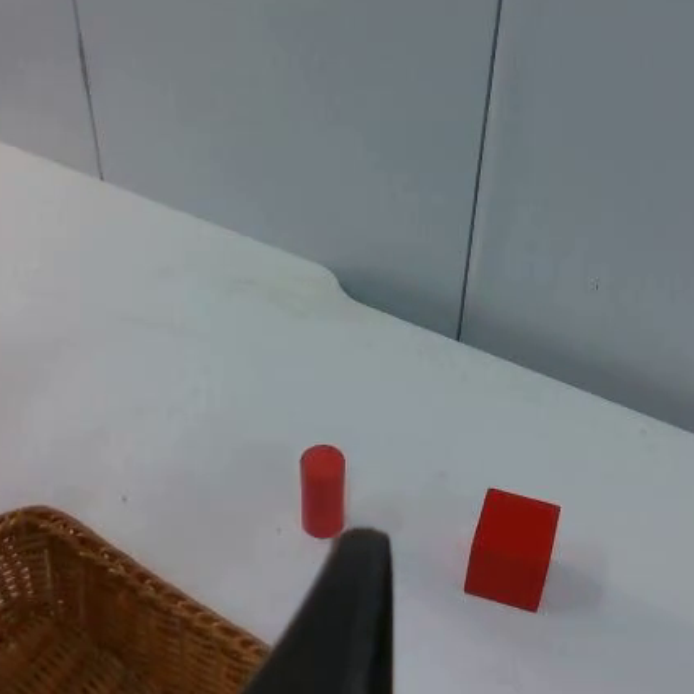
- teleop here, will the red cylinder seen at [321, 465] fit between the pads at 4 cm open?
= Yep
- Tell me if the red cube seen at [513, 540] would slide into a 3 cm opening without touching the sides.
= Nope
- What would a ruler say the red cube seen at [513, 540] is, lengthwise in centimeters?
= 6.7
